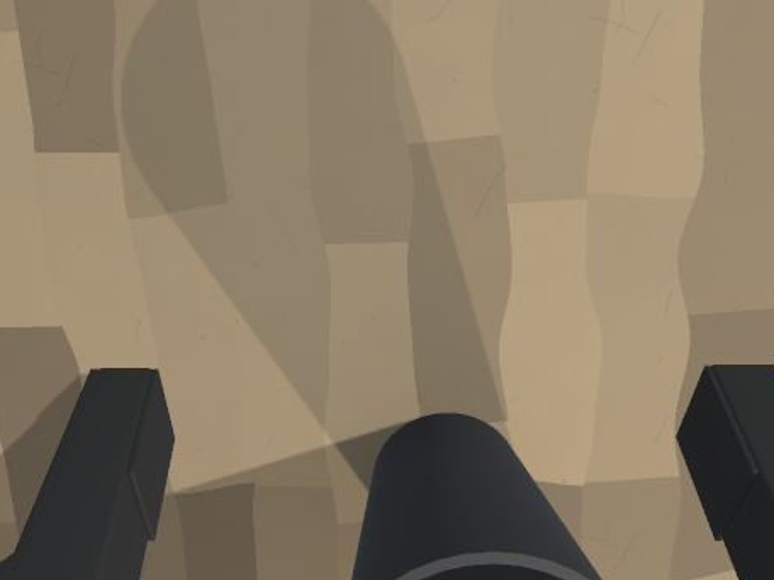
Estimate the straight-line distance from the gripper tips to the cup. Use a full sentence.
The cup lies roughly 88 mm from the fingertips.
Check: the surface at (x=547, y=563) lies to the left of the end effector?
No
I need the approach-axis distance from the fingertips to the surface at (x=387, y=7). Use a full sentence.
Only counting the approach direction, the surface at (x=387, y=7) is forward of the fingertip plane by 156 mm.
